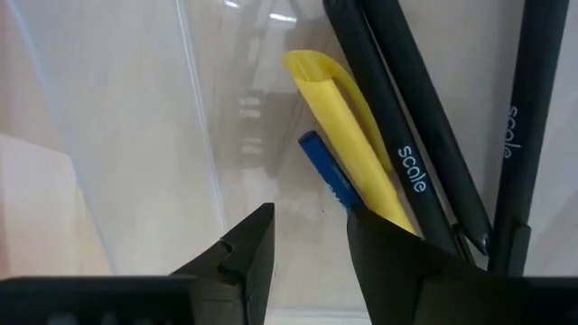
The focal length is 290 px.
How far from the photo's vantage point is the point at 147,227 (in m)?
0.141

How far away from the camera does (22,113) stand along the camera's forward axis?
12.8 cm

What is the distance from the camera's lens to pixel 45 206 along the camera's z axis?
0.476 feet

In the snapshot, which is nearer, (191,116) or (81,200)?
(191,116)

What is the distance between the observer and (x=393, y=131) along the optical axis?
0.314 ft

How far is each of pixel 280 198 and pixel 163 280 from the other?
0.300 feet

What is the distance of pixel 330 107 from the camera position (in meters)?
0.095

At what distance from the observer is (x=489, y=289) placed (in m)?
0.043

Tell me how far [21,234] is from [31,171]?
0.042 meters

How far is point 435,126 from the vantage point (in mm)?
95

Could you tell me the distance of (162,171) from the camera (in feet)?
0.423

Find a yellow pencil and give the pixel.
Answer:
(348, 135)

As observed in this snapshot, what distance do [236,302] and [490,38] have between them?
0.357ft

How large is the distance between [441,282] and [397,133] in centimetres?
5.3

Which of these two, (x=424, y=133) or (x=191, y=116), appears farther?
(x=191, y=116)

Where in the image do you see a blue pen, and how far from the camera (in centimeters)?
(327, 173), 10.6 centimeters

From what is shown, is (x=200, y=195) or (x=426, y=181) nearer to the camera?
(x=426, y=181)

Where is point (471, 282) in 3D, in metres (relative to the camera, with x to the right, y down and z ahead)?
(0.030, 0.019, 0.047)

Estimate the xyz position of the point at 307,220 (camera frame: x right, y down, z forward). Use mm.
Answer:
(9, 25, 128)
